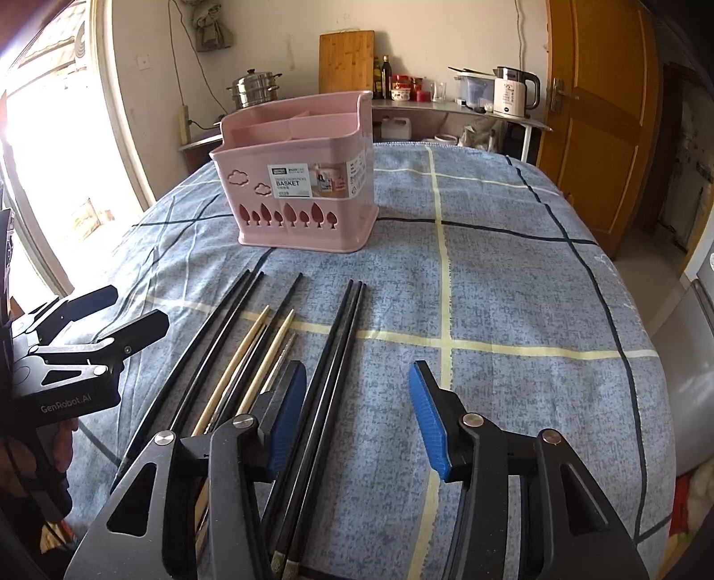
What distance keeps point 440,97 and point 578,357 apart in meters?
1.46

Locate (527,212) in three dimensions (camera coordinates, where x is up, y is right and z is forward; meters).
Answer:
(0.111, 0.218, 0.286)

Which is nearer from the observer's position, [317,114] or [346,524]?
[346,524]

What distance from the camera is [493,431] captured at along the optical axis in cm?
6.8

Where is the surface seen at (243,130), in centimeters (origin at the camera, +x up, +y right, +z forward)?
(17.3, -11.4, 22.6)

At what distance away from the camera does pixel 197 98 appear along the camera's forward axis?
1062 mm

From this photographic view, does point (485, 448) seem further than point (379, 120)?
No

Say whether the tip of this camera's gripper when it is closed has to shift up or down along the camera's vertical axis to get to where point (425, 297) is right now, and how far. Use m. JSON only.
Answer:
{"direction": "up", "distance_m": 0.038}

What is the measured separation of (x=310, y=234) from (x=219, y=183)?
315 mm

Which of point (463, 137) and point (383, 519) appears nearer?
point (383, 519)

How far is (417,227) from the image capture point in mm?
270

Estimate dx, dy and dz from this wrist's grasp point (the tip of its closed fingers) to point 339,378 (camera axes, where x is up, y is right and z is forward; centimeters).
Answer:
(-1.1, -1.1, 3.4)

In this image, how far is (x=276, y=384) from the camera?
0.16m

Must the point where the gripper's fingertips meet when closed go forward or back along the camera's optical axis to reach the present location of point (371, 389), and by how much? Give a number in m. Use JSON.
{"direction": "forward", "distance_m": 0.027}

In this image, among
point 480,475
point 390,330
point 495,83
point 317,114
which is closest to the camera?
point 480,475

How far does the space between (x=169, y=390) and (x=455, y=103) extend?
5.125 feet

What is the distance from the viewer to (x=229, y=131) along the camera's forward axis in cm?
22.4

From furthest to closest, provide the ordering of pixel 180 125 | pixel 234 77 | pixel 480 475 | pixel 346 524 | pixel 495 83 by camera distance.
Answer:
pixel 234 77
pixel 180 125
pixel 495 83
pixel 346 524
pixel 480 475

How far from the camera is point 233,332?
195mm

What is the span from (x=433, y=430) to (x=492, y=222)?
0.856 feet

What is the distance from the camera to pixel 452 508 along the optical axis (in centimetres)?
10.2

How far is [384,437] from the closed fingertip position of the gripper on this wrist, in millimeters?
41

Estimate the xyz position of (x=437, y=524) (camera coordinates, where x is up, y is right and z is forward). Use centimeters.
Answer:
(-11.2, 4.1, 9.8)

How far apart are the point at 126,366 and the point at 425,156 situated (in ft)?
1.70

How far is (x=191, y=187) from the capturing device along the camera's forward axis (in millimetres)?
452

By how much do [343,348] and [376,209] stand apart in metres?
0.18

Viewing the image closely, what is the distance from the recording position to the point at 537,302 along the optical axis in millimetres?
185
